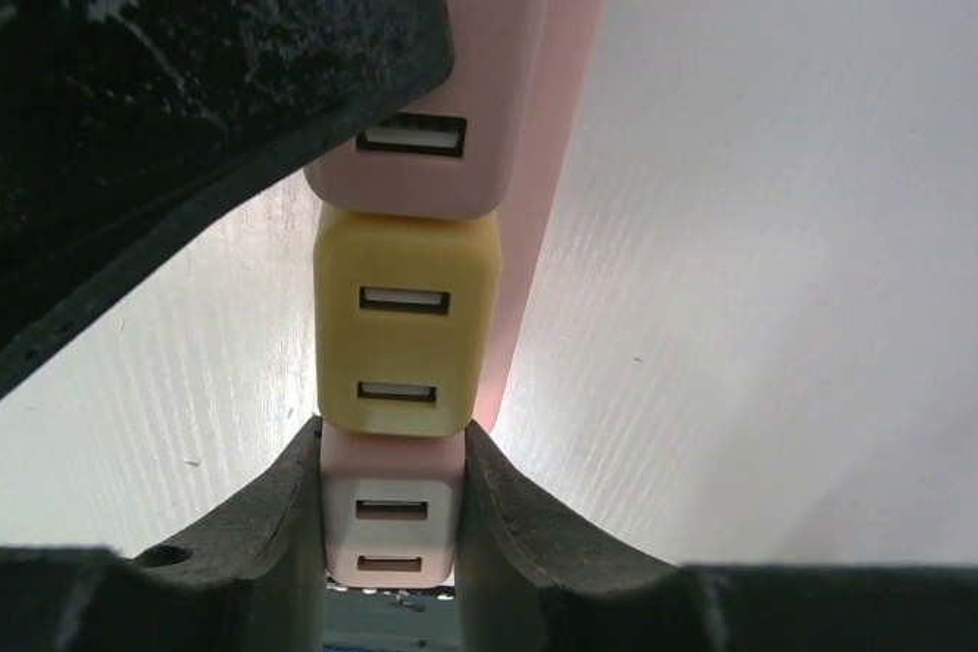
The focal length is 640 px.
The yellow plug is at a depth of 8 centimeters.
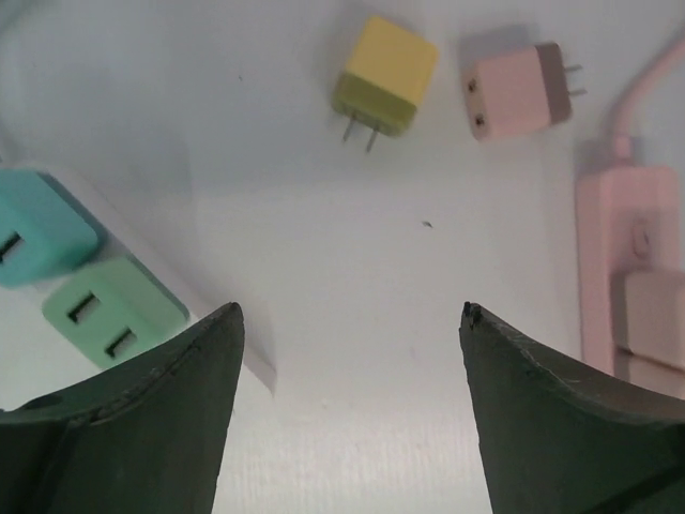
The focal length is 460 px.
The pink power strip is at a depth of 24 centimeters.
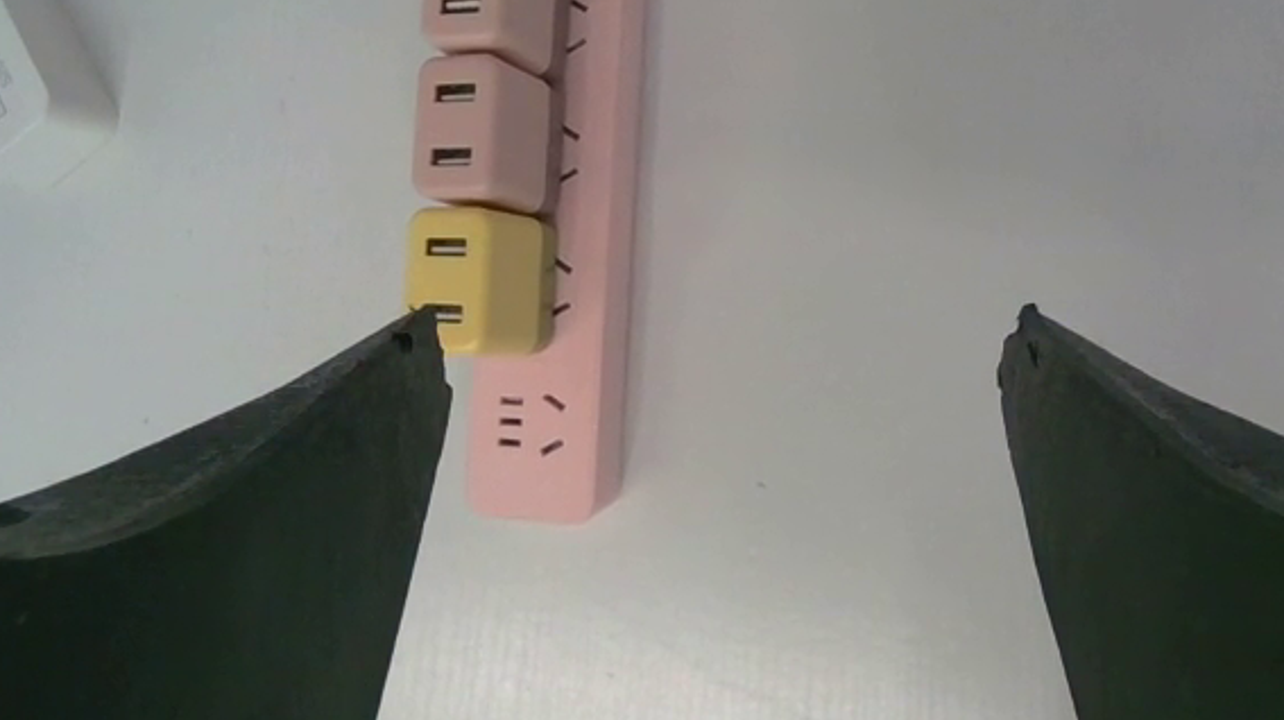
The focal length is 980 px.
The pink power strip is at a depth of 30 centimeters.
